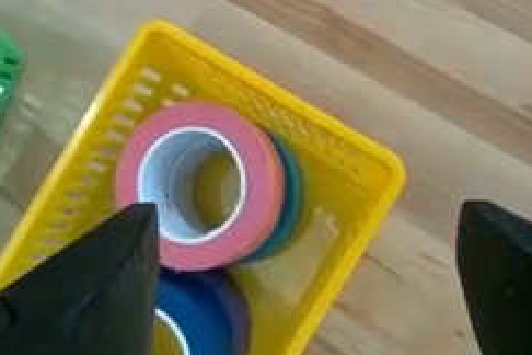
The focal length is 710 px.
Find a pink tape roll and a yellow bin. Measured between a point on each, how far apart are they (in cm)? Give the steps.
Pink tape roll: at (198, 130), depth ≈ 26.0 cm
Yellow bin: at (174, 71), depth ≈ 29.1 cm
Offset in the image plane ≈ 2.6 cm
Depth offset = 29.1 − 26.0 = 3.1 cm
Straight-line distance = √(offset in the image plane² + depth offset²) = √(2.6² + 3.1²) = 4.0 cm
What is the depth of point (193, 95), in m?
0.31
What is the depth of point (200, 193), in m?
0.31
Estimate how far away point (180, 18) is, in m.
0.33
